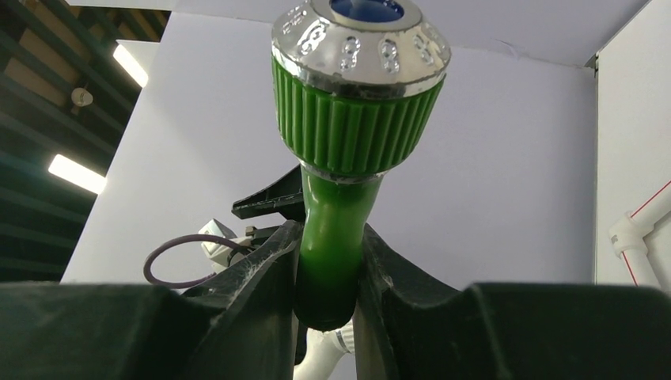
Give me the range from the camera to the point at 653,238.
43.5 centimetres
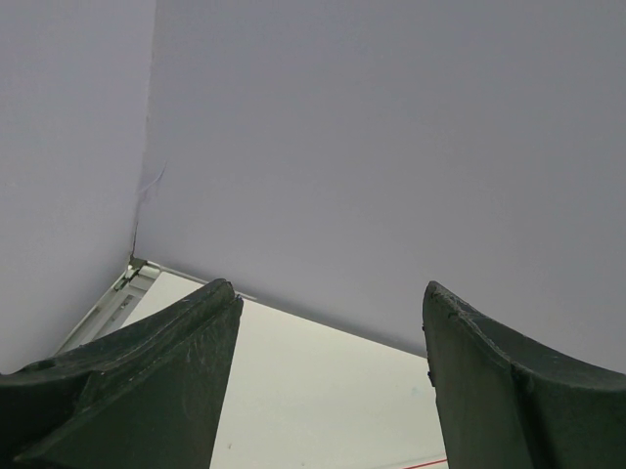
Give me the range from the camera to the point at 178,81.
55.0 centimetres
